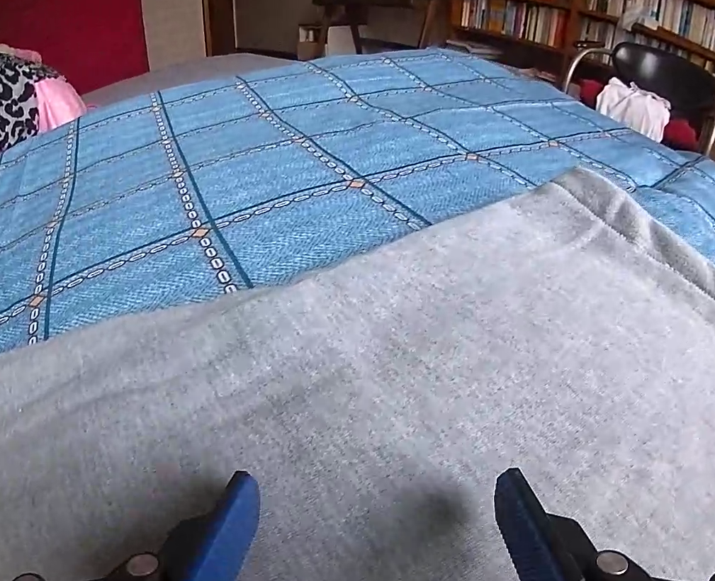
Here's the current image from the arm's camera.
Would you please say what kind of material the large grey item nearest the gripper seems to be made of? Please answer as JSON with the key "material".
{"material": "soft fabric"}
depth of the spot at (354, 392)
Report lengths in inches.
6.2 in
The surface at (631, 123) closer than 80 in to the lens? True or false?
True
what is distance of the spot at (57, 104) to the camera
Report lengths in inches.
30.9 in
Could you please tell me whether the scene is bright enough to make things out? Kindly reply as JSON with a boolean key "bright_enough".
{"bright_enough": true}
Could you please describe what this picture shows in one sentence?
A gripper's two fingers point toward a piece of grey fabric lying on a bed with a blue checked cover, with bookshelves and a dark chair in the background.
